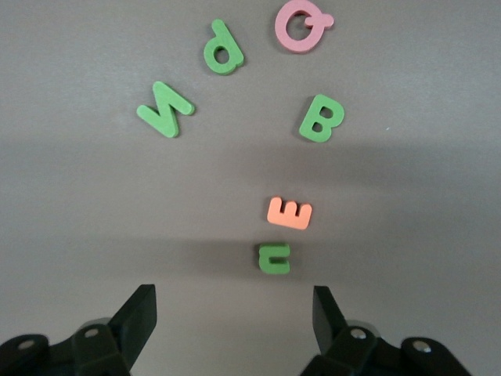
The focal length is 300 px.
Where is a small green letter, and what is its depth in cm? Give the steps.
Position in the image: (223, 41)
Endpoints: (204, 57), (233, 39)
Apparent size = √((233 - 204)² + (57 - 39)²) = 34 px
Physical size ≈ 2.3 cm
Depth = focal length · physical size / apparent size = 300 · 2.3 / 34 = 20.3 cm
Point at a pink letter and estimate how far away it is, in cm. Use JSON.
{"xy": [317, 21], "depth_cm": 20.1}
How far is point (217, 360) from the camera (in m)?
0.269
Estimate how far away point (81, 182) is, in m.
0.235
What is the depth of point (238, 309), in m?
0.258
